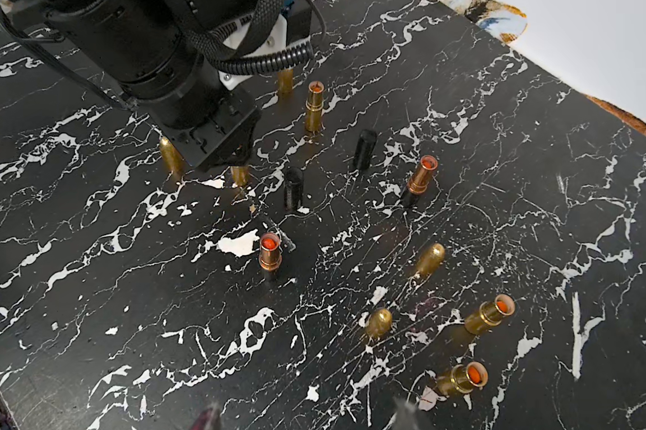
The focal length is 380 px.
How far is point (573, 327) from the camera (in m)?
0.361
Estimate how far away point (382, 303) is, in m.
0.358
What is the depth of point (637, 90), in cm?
48.4
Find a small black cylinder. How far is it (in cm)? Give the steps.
Location: (368, 138)
Edge pixels: (359, 170), (370, 129)
Span in the image = √((370 − 359)² + (170 − 129)²) = 42 px
Physical span ≈ 4.4 cm
Distance from the camera = focal length × physical span / span in the image = 380 × 4.4 / 42 = 39.8 cm
